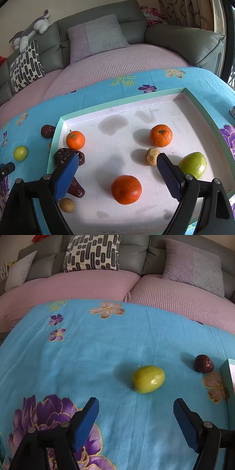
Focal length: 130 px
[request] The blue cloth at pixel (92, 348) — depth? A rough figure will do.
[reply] 23 centimeters
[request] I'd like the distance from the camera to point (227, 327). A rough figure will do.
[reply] 32 centimeters
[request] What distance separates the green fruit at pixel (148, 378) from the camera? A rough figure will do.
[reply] 16 centimeters
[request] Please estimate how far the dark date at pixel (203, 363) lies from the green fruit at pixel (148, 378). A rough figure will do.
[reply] 11 centimeters
